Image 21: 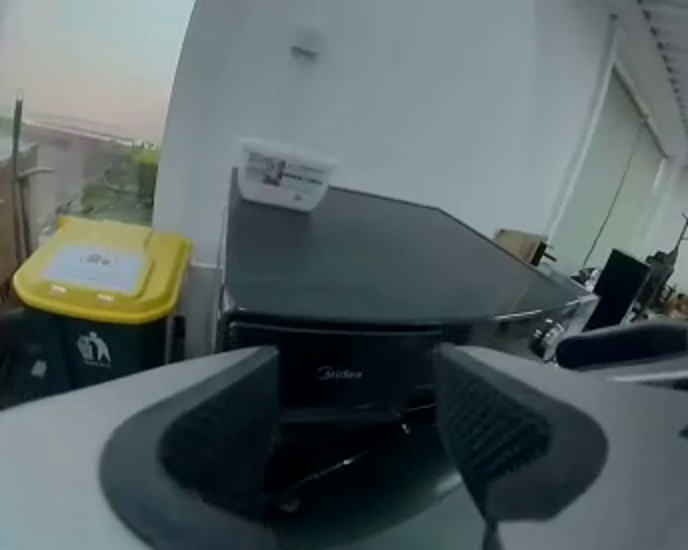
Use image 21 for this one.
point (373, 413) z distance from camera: 32.7 cm
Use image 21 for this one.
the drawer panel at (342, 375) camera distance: 28.4 cm
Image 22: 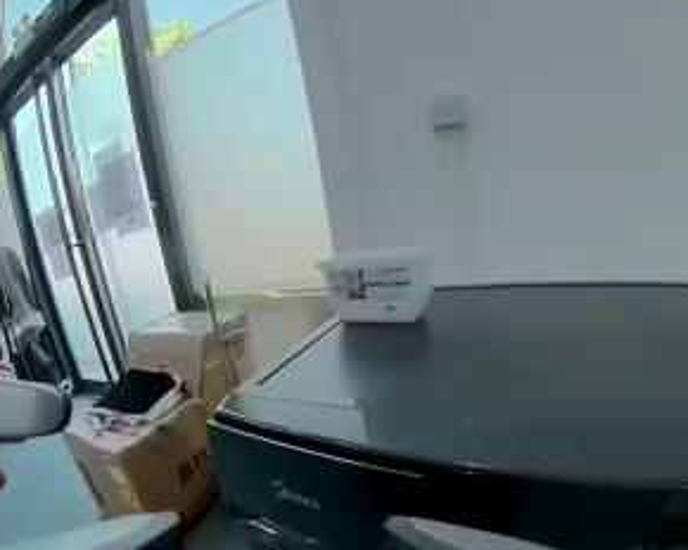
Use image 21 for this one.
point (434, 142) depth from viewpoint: 114.9 cm
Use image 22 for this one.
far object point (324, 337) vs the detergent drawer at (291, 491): Point (324, 337)
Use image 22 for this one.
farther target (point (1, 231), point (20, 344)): Point (1, 231)
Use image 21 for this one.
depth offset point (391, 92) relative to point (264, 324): 71.0 cm
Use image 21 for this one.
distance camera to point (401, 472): 36.0 cm
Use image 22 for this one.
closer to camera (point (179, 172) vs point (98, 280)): Point (179, 172)
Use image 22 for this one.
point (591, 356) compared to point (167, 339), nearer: Point (591, 356)
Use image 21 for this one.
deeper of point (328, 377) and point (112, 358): Point (112, 358)
